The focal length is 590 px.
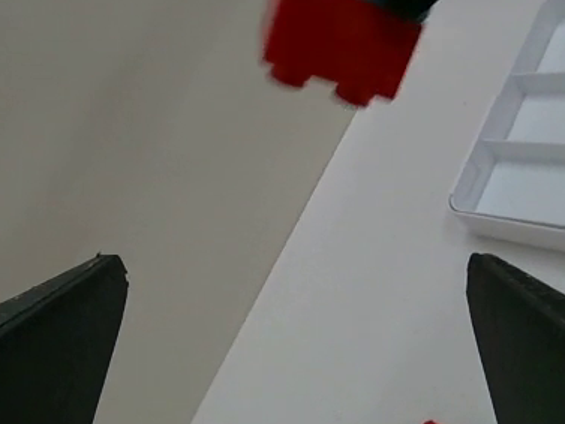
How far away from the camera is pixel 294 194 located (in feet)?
2.36

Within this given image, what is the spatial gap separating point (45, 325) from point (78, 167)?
0.47 meters

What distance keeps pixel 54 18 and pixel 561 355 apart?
0.53 m

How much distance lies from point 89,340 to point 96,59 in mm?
467

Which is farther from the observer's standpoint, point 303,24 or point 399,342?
point 399,342

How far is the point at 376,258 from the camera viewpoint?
2.045 feet

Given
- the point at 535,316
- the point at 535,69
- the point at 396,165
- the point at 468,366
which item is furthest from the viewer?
the point at 396,165

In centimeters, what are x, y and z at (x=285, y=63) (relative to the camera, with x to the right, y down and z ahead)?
(0.1, -3.1, 12.3)

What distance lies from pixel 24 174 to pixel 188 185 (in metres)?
0.16

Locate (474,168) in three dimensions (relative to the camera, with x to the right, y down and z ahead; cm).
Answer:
(18.6, -4.2, 55.8)

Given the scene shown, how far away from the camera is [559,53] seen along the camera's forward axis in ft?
1.92

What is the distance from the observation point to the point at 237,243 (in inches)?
26.70

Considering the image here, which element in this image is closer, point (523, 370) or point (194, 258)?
point (523, 370)

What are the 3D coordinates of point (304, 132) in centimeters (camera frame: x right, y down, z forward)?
(2.8, -9.7, 71.4)

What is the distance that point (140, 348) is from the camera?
62.3 cm

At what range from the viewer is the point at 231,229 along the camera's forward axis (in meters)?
0.67

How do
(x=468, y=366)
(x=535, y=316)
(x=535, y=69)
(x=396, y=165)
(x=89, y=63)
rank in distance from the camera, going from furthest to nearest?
(x=396, y=165) > (x=535, y=69) > (x=89, y=63) > (x=468, y=366) > (x=535, y=316)

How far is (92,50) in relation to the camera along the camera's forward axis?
54.3 centimetres

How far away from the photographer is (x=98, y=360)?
13.7cm

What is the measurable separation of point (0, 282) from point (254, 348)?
28.0cm

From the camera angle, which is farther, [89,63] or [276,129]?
[276,129]

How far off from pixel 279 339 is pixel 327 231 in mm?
137

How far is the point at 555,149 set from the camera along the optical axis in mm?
519
